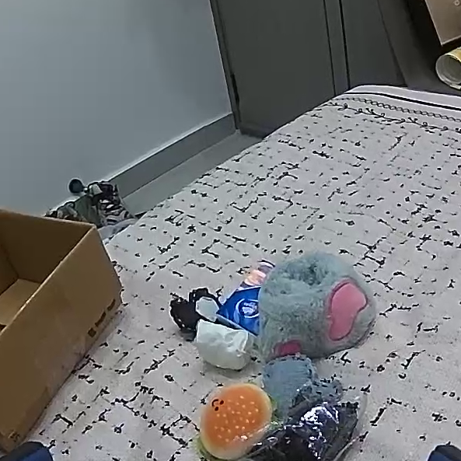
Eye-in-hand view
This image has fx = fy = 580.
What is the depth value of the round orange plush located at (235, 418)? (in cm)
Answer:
approximately 41.1 cm
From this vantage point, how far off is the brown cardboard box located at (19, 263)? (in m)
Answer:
approximately 0.602 m
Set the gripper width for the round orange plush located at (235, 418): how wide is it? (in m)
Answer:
approximately 0.061 m
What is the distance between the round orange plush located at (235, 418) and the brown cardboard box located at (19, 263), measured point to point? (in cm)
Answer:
approximately 32.9 cm
